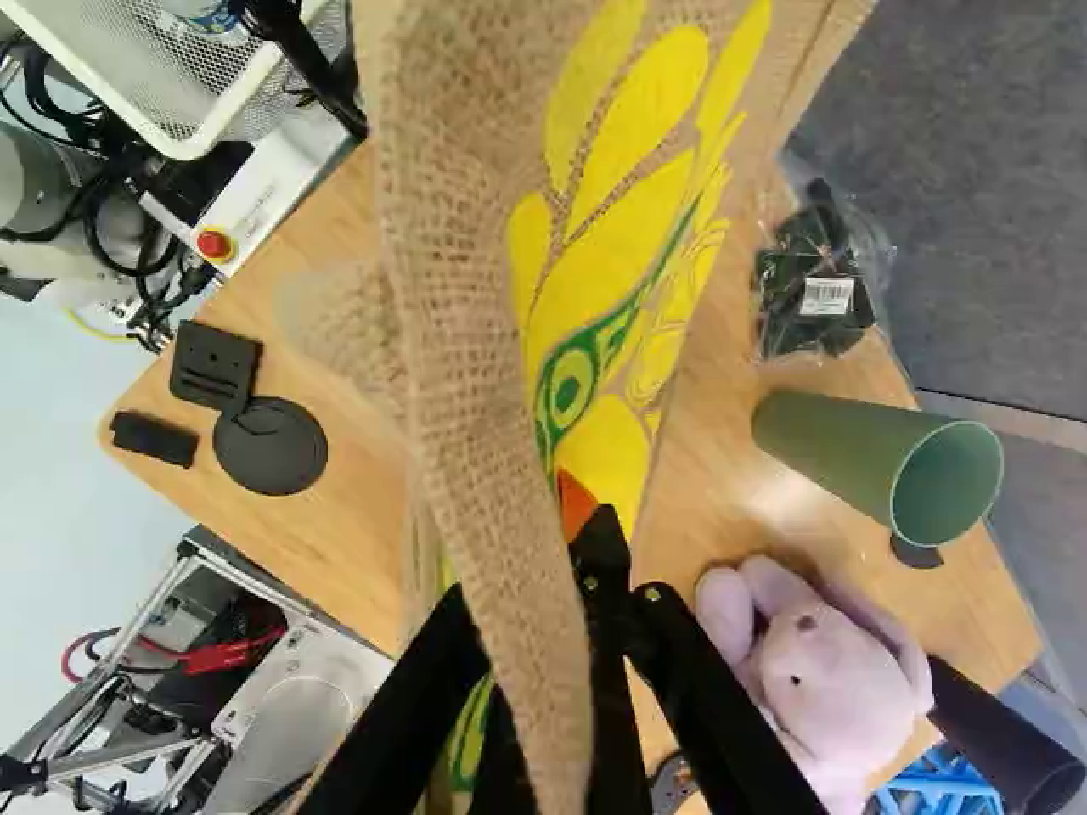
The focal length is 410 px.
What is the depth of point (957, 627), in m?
0.542
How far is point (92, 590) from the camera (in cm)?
106.6
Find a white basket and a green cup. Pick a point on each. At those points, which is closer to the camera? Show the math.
White basket: pixel (187, 89), depth ≈ 35.1 cm
Green cup: pixel (923, 474), depth ≈ 31.0 cm
Depths: 31.0 < 35.1
Closer: green cup
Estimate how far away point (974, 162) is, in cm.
26.4
